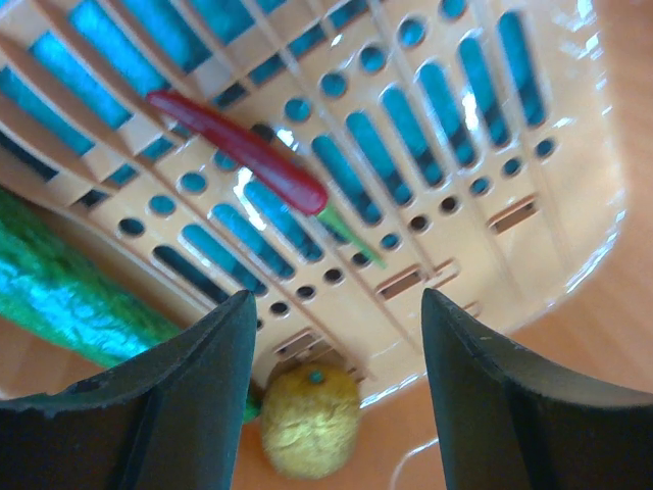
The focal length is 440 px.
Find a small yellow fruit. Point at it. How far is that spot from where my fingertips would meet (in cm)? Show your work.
Where the fingertips would meet: at (336, 301), depth ≈ 14.9 cm
Small yellow fruit: at (310, 420), depth ≈ 21.2 cm
Forward = object depth - fingertip depth = 21.2 - 14.9 = 6.3 cm
Right of the fingertips ≈ -1.4 cm
Down from the fingertips ≈ 6.5 cm
Total distance = √(forward² + right² + down²) = √(6.3² + (-1.4)² + 6.5²) = 9.2 cm
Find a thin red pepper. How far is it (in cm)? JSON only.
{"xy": [240, 147], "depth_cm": 14.9}
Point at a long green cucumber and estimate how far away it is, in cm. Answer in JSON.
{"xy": [5, 264], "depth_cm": 13.0}
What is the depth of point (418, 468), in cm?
24.3
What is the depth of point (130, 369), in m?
0.084
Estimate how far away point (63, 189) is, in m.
0.152
